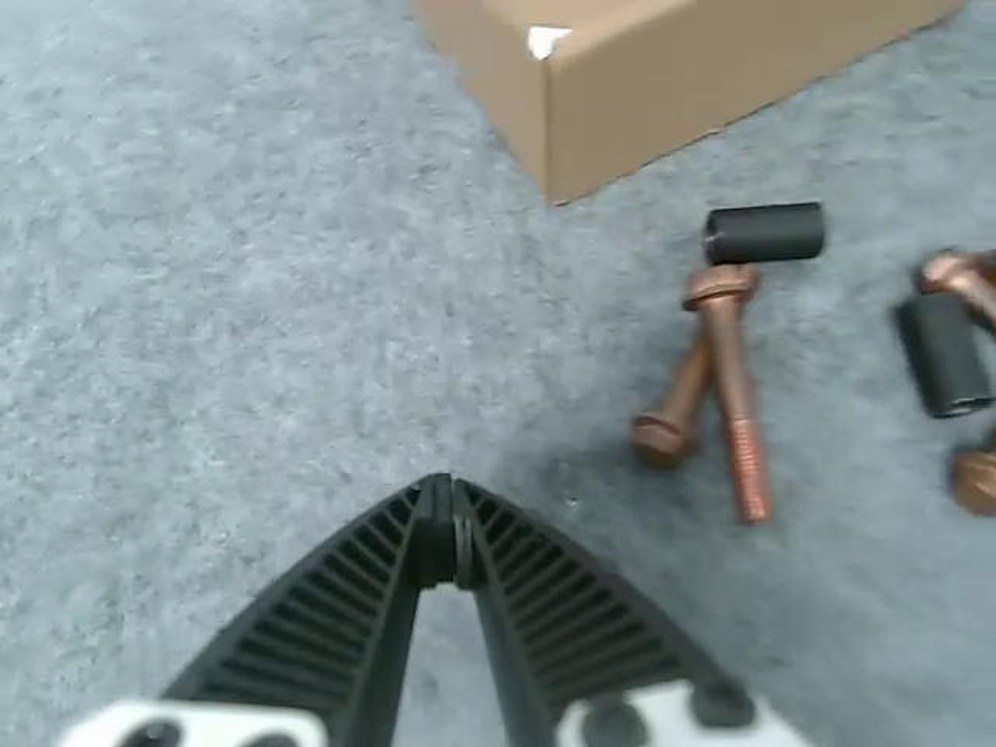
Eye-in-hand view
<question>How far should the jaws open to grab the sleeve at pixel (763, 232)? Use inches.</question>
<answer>0.7 in</answer>
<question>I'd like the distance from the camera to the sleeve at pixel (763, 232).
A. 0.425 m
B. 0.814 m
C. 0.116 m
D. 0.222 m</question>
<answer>D</answer>
